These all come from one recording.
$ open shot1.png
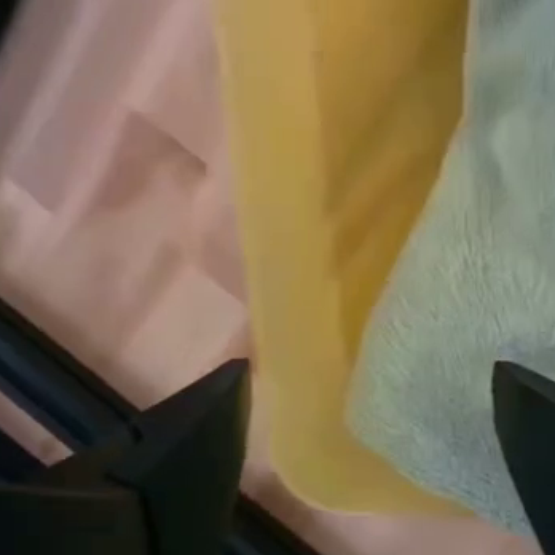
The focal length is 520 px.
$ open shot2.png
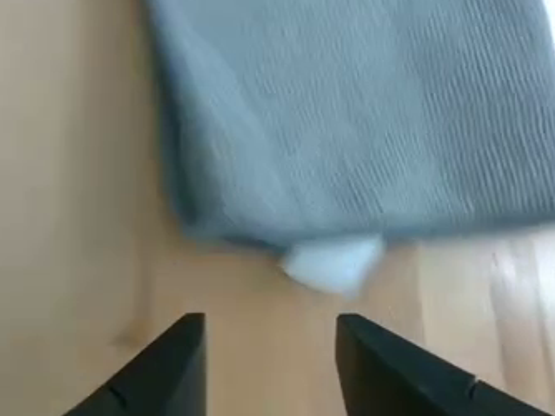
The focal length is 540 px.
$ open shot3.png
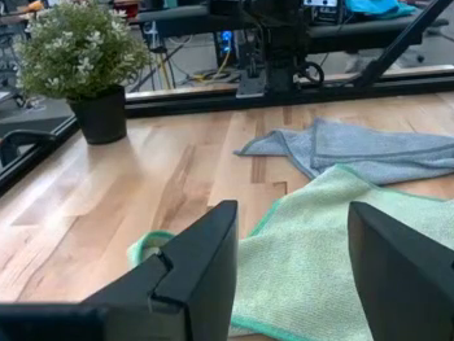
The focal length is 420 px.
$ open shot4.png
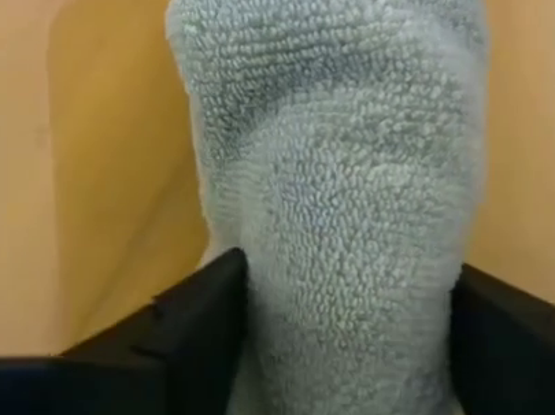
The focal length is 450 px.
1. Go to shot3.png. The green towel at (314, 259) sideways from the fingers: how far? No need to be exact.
Should be 4 cm right.
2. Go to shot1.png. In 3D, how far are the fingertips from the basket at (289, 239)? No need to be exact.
Around 9 cm, I'd say.
